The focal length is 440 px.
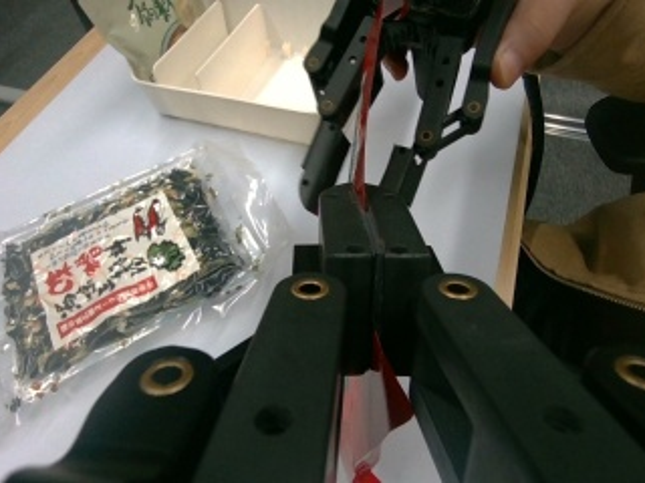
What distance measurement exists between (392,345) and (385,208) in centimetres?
3.4

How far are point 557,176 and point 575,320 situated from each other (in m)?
1.00

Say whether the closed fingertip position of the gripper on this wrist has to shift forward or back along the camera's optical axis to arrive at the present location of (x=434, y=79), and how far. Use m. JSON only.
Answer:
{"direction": "forward", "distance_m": 0.076}

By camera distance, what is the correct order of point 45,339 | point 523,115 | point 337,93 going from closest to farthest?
point 337,93
point 45,339
point 523,115

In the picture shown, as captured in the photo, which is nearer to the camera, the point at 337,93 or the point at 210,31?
the point at 337,93

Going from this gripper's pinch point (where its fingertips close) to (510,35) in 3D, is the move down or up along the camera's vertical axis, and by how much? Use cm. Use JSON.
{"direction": "up", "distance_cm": 8.2}

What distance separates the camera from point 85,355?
31.2 centimetres

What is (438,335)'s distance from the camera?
70 millimetres

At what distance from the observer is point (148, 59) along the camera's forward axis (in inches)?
16.70

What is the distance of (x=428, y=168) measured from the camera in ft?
1.29

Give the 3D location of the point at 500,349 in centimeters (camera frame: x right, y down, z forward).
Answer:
(2.6, 1.5, 6.2)

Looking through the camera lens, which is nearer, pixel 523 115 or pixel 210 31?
pixel 523 115

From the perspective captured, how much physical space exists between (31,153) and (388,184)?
1.426ft

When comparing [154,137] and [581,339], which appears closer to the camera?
[581,339]

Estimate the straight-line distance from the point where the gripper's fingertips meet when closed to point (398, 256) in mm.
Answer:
26

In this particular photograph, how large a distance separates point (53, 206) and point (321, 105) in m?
0.33

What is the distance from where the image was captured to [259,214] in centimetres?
36.7

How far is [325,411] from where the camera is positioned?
0.05m

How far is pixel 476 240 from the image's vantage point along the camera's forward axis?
0.35 meters

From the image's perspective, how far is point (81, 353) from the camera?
1.025 feet

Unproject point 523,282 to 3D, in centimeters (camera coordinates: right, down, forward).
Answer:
(18.0, 3.7, 38.8)

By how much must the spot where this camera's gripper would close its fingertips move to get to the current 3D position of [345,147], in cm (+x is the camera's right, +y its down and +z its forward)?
(0.5, -3.9, 9.8)

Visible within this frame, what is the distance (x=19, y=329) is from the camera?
32.8 cm

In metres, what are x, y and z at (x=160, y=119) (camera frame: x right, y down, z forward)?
(-0.173, -0.130, 0.468)

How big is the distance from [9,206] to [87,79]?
0.19 m

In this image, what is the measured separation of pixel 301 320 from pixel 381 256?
0.076 feet

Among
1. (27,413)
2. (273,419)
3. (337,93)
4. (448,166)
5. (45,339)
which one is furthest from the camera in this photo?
(448,166)
